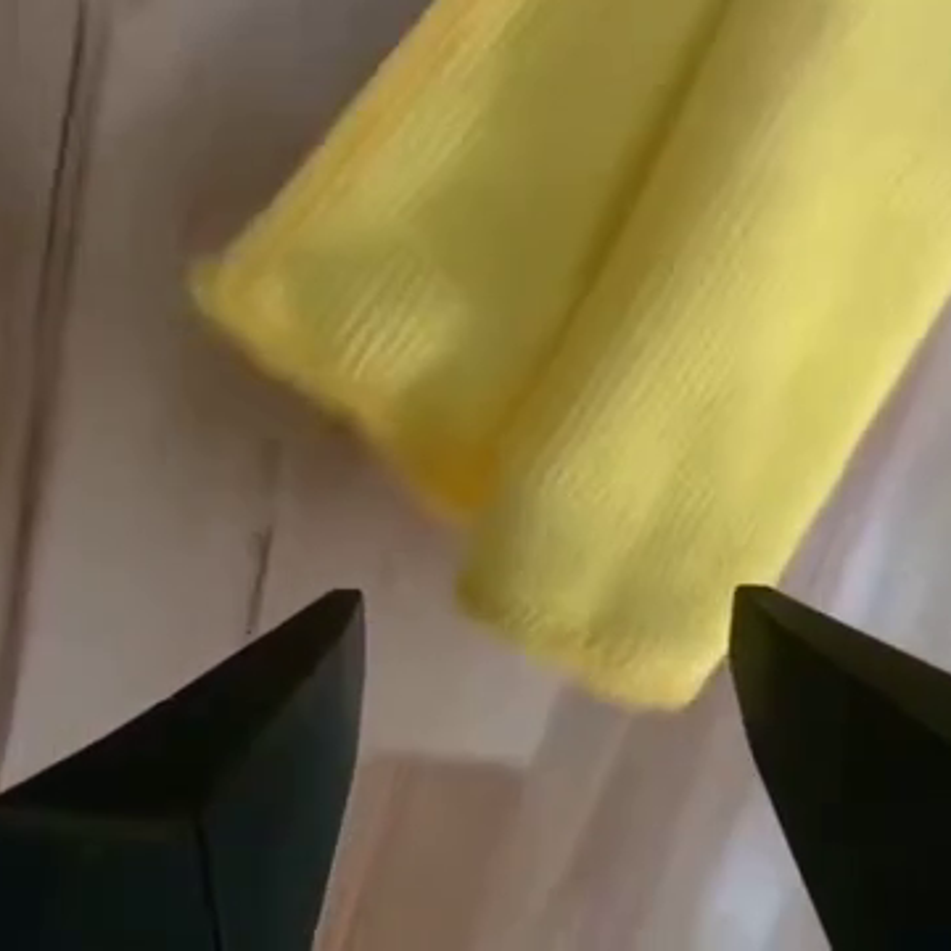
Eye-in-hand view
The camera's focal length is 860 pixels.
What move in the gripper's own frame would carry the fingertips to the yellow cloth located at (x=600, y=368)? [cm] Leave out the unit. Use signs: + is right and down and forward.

[0.6, -3.0, 1.5]

